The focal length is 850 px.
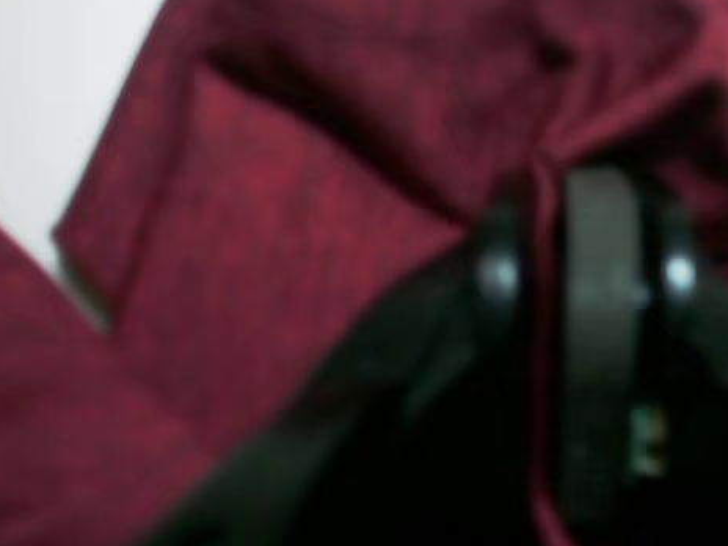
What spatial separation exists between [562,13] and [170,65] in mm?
57

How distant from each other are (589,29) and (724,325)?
0.176ft

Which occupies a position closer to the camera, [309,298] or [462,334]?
[462,334]

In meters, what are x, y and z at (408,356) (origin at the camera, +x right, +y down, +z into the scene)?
(0.005, 0.008, 0.085)

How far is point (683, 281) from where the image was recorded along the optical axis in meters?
0.089

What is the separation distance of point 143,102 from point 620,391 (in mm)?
80

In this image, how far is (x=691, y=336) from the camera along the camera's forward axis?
8.3 centimetres

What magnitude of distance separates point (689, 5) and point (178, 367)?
88mm

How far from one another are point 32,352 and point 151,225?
0.074 ft

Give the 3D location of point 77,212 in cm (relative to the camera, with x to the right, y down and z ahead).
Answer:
(-3.8, -0.8, 12.9)

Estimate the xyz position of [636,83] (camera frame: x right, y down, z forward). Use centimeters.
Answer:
(3.9, -2.7, 11.8)

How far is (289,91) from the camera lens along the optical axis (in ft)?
0.432

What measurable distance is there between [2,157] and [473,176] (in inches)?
2.51

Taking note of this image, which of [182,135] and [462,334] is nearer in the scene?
[462,334]

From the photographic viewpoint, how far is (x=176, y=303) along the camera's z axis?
0.421 ft

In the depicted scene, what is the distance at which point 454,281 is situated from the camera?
3.72 inches

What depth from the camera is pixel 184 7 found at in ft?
0.440

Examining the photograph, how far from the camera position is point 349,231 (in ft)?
0.415

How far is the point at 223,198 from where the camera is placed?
13.1 cm

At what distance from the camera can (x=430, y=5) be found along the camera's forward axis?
0.124m
